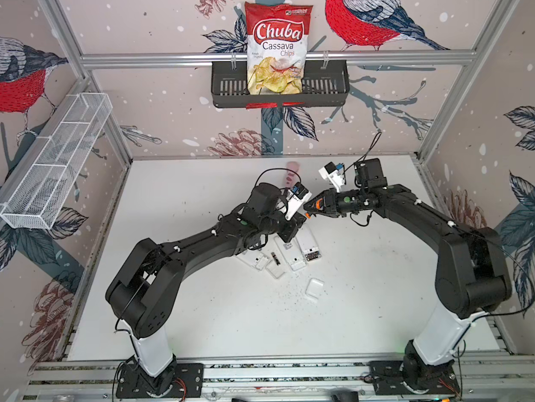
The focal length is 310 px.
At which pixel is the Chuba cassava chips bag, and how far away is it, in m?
(277, 36), 0.841 m
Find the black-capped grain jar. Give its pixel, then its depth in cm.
(344, 400), 68.1 cm
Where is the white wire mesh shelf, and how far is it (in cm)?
(36, 197), 72.0 cm
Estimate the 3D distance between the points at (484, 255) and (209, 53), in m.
0.876
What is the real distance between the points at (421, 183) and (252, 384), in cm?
89.3
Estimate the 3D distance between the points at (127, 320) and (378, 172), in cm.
61.5
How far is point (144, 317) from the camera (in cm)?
46.3
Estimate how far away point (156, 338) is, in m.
0.565
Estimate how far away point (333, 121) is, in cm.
116.9
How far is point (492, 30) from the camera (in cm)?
87.0
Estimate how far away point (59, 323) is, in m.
0.866
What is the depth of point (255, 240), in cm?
69.1
